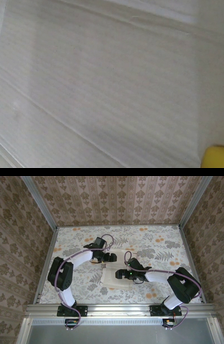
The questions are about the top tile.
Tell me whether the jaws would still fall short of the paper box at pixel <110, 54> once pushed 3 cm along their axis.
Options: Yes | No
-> Yes
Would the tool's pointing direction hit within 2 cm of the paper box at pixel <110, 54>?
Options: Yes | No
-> No
